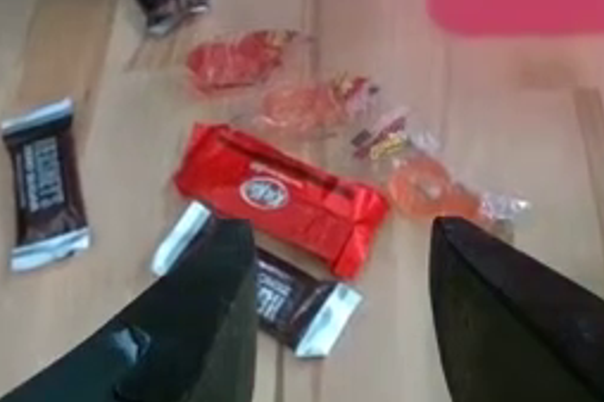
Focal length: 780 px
[request] From the camera, which is not to the right of the other, the dark wrapper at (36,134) or the red candy at (322,212)?
[reply] the dark wrapper
[request] To keep the dark wrapper from colliding with the red candy at (322,212), which sideways direction in the image should it not be moved, right or left?
[reply] right
